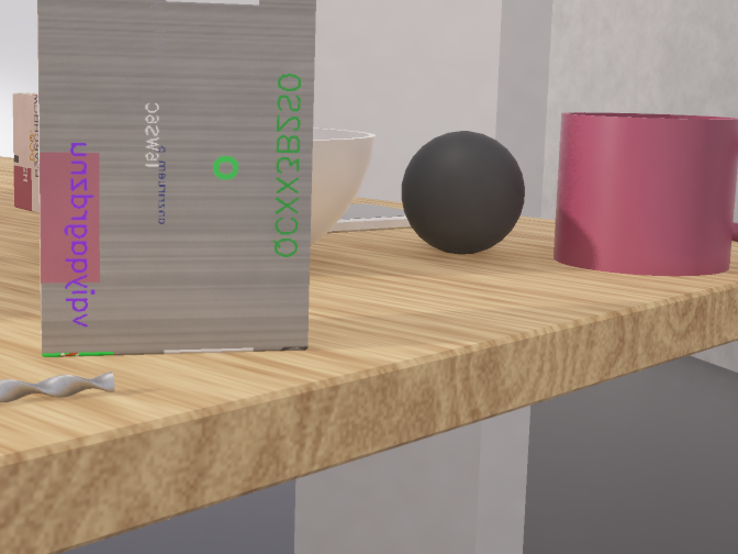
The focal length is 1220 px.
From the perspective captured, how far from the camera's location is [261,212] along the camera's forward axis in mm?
411

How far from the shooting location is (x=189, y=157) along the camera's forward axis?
40.2 centimetres

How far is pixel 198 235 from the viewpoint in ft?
1.335

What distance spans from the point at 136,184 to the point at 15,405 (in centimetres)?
9.0

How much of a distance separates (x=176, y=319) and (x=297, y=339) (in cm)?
4.3

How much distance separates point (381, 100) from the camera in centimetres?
203.6

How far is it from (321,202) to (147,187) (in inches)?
6.92

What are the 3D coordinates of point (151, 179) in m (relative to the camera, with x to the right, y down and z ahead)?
(-0.072, -0.032, 0.400)

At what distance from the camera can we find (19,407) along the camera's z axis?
341 millimetres

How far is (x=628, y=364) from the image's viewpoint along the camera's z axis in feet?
1.735

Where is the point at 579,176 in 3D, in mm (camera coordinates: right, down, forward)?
(107, -51, 630)

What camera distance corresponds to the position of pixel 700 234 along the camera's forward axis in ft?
2.024

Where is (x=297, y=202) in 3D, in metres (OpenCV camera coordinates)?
(-0.024, -0.025, 0.414)

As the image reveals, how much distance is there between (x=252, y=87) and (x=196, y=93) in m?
0.019

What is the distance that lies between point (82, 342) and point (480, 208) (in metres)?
0.284

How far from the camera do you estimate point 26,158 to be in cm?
80.5

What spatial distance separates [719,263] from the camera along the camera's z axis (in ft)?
2.064

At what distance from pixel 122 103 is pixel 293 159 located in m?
0.060
